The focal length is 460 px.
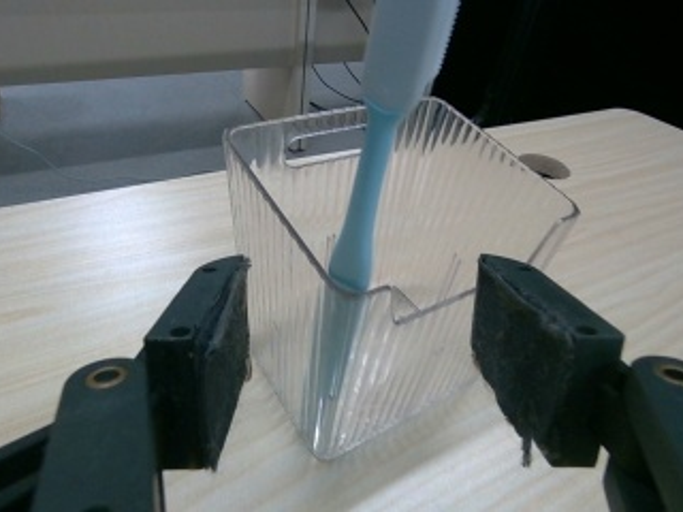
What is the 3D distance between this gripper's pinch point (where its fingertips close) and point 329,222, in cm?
11.9

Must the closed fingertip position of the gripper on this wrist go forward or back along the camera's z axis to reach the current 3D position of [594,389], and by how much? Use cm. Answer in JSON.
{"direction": "back", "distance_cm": 4.1}

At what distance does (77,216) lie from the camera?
304 millimetres

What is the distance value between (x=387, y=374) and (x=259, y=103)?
6.327 ft

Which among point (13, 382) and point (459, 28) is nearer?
point (13, 382)

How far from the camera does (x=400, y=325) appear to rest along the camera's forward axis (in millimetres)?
149

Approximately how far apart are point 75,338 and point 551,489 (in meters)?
0.23

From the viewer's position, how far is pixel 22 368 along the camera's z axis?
0.693 ft

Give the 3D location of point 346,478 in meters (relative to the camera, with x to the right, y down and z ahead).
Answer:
(0.002, 0.093, 0.192)

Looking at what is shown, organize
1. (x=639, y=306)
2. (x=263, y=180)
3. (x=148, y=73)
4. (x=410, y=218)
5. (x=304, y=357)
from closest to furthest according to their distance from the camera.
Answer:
(x=304, y=357) → (x=263, y=180) → (x=410, y=218) → (x=639, y=306) → (x=148, y=73)

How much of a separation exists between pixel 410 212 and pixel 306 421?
121mm

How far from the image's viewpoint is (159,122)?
1.81 meters

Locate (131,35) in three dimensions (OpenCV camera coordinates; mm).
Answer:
(-566, -595, 1222)

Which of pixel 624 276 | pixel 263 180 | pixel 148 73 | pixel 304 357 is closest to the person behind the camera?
pixel 304 357

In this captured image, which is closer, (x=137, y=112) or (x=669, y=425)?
(x=669, y=425)

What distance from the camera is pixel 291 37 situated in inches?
57.38

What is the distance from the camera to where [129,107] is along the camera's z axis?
1890 millimetres

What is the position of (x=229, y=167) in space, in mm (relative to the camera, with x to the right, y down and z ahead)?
(-44, -35, 181)

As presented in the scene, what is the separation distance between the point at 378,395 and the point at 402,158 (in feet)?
0.38

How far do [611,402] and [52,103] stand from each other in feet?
7.37

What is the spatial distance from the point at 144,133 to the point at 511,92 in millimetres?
1300

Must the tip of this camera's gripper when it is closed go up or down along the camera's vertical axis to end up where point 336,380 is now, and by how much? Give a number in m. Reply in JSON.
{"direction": "down", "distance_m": 0.034}

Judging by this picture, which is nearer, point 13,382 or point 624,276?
point 13,382

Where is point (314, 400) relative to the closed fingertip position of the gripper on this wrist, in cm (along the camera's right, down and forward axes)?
(-1.6, 4.6, 5.8)

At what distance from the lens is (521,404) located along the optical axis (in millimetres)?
85

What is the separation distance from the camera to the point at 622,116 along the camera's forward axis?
1.867 feet

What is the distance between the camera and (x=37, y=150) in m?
1.55
